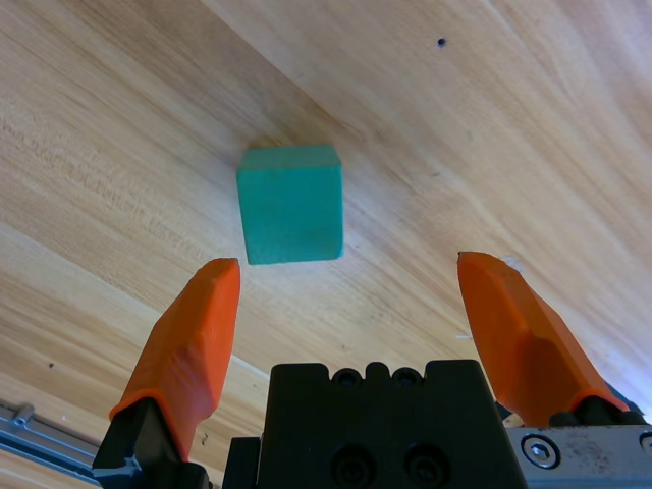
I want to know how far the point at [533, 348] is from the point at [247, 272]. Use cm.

14.9 centimetres

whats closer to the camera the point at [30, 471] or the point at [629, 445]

The point at [629, 445]

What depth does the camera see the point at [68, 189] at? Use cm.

18.8 centimetres

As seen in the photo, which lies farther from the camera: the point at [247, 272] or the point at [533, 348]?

The point at [247, 272]

